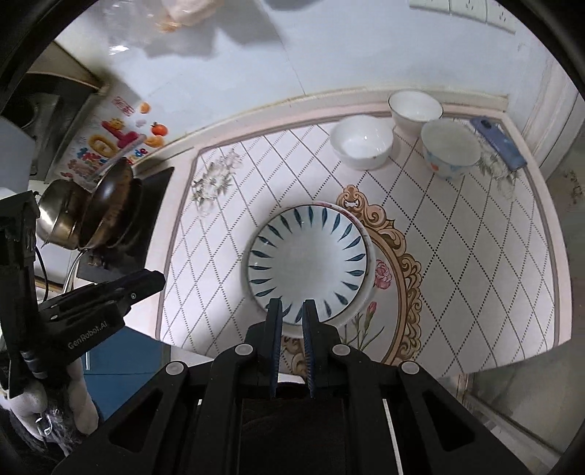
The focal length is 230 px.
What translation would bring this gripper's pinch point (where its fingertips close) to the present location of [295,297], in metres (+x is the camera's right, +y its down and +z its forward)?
(0.006, 0.034, 0.191)

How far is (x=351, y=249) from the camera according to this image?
1.015 ft

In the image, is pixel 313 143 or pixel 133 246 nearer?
pixel 313 143

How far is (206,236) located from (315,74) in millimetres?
428

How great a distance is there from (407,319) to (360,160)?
0.253 metres

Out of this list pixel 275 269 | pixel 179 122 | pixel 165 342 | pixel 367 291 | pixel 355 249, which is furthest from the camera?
pixel 179 122

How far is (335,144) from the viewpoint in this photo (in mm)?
384

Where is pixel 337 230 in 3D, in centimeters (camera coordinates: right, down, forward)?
(6.9, -2.8, 32.5)

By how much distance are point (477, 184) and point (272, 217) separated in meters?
0.374

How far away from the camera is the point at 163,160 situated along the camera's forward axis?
648 millimetres

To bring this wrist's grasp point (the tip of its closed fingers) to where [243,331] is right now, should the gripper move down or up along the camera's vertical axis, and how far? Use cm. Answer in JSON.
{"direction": "down", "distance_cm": 10.1}

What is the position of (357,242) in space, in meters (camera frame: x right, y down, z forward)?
(0.092, -0.010, 0.301)

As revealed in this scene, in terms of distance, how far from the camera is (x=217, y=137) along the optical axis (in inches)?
22.10

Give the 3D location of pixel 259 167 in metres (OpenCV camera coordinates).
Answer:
(-0.067, -0.176, 0.461)

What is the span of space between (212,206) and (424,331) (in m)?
0.471

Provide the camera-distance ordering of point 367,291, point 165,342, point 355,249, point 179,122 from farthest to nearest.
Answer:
point 179,122 → point 165,342 → point 355,249 → point 367,291

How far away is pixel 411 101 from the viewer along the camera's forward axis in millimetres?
336

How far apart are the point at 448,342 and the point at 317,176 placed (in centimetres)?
35.7

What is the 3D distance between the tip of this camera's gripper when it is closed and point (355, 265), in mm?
190

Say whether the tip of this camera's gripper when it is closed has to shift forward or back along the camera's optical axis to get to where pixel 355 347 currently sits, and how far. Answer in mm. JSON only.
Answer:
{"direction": "forward", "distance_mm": 160}

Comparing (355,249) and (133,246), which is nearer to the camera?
(355,249)

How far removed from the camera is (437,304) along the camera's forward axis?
0.266 m

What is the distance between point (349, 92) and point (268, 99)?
193 millimetres

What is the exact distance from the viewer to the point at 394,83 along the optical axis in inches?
14.24

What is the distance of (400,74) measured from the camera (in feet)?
1.092

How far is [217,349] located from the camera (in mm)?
361

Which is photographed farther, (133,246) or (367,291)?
(133,246)
